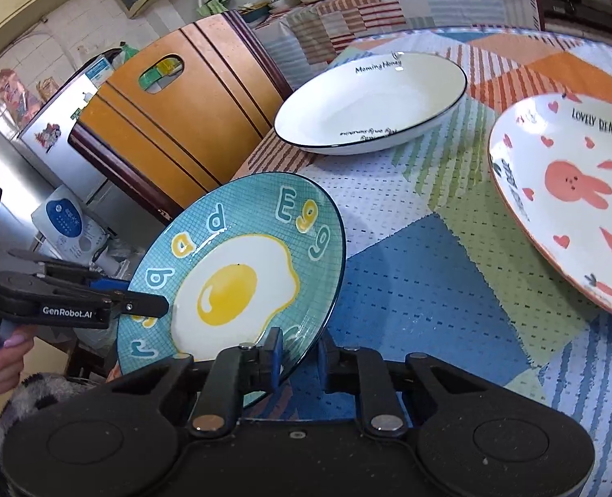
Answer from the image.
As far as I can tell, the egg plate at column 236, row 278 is 210 millimeters from the camera.
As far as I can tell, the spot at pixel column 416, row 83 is 282 millimeters from the camera.
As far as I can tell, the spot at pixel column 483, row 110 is 232 millimeters from the camera.
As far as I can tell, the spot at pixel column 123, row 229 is 1101 millimeters from the camera.
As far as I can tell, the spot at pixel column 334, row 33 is 1121 millimeters from the camera.
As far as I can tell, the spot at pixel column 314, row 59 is 1288 millimeters from the camera.
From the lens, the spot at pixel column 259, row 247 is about 217 millimeters away.
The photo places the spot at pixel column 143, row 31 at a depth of 1623 millimeters.
